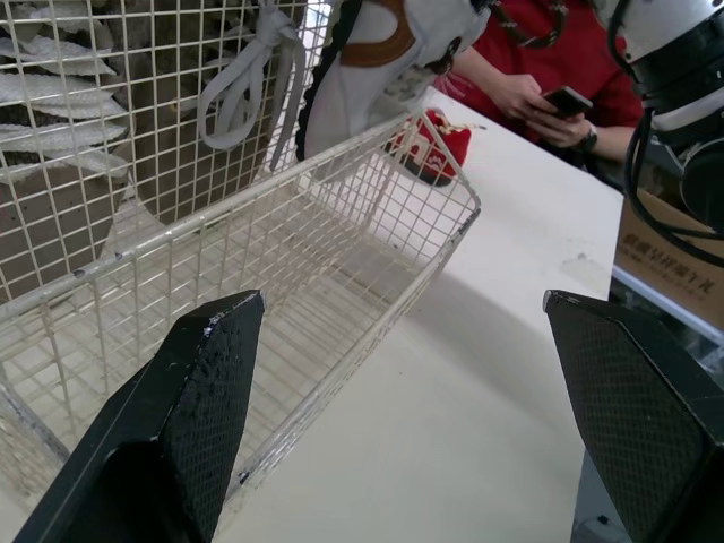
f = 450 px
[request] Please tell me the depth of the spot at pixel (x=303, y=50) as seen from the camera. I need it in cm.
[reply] 23.9
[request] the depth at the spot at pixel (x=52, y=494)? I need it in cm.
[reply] 5.5
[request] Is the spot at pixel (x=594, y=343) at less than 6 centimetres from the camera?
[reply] no
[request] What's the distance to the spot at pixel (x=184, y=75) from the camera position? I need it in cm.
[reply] 20.1
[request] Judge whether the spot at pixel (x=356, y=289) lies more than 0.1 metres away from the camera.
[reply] yes
